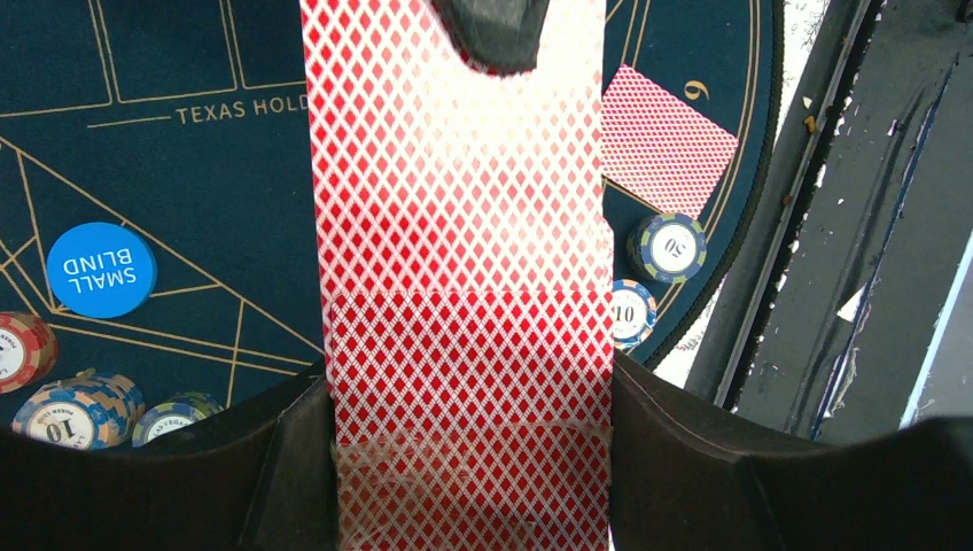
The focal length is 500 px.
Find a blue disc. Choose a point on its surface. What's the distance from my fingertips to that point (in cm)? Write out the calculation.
Where the fingertips would meet: pixel (481, 343), depth ≈ 14.9 cm
Blue disc: pixel (99, 257), depth ≈ 25.3 cm
Ahead = object depth - fingertip depth = 25.3 - 14.9 = 10.4 cm
Right of the fingertips ≈ -20.0 cm
Down from the fingertips ≈ -3.1 cm
Straight-line distance = √(ahead² + right² + down²) = √(10.4² + (-20.0)² + (-3.1)²) = 22.8 cm
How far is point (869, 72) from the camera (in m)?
0.318
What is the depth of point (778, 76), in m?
0.305
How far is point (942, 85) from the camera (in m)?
0.324
